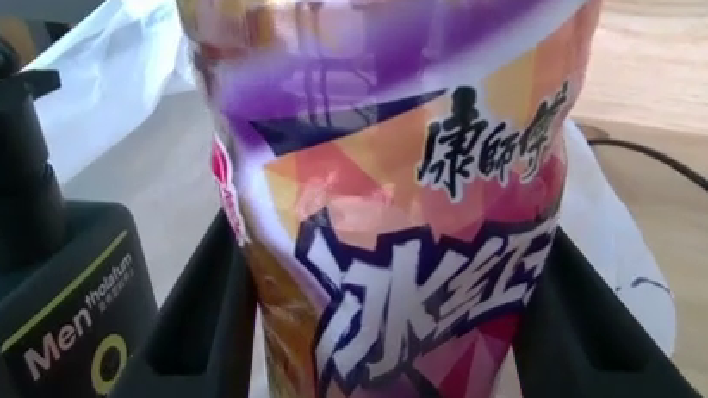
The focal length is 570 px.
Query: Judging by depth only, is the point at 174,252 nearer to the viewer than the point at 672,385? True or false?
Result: false
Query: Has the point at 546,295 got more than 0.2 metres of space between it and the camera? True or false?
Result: false
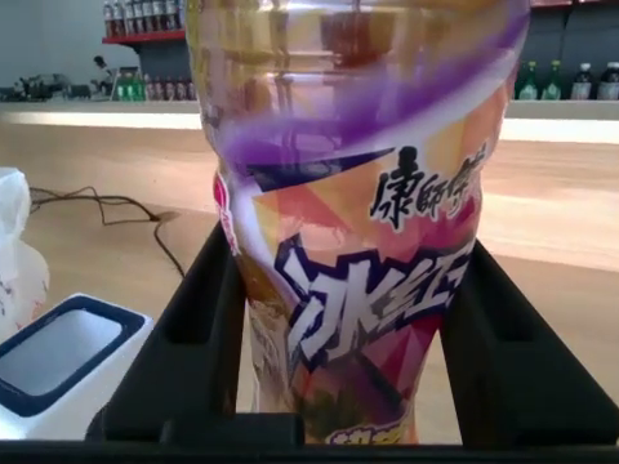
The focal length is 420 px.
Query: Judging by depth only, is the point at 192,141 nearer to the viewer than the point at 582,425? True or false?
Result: false
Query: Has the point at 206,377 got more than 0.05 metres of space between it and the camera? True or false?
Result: true
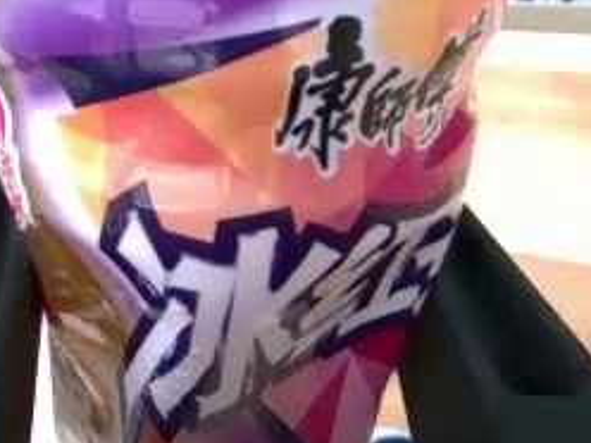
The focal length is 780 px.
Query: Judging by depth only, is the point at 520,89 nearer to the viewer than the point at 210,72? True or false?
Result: false
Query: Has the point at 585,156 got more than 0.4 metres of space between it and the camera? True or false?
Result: true
